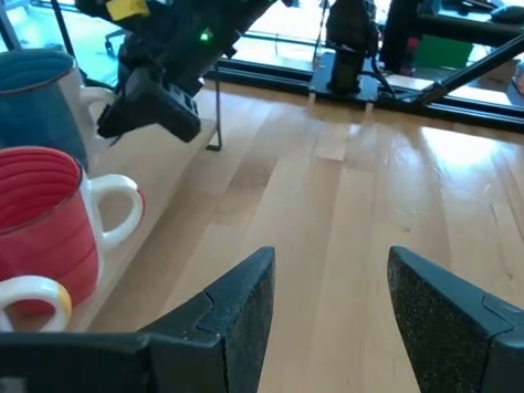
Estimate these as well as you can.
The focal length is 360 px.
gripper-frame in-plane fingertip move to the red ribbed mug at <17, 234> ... 17.0 cm to the left, 3.3 cm down
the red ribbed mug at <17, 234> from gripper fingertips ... 19.3 cm
